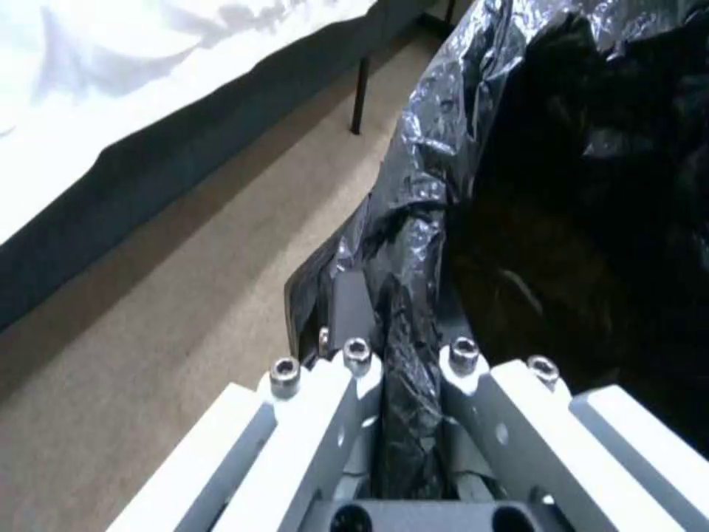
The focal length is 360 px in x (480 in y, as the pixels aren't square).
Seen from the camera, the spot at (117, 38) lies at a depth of 253 mm.
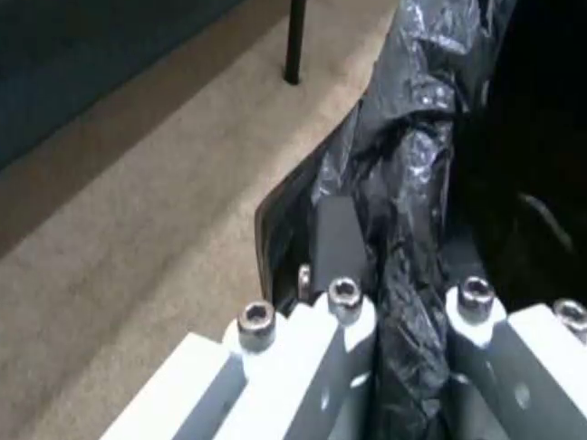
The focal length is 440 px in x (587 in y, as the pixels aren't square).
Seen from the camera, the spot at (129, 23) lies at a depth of 373 mm.
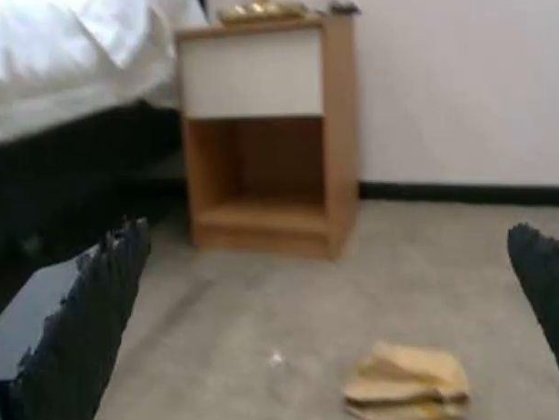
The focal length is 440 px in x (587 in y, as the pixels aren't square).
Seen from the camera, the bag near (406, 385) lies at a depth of 626 mm.
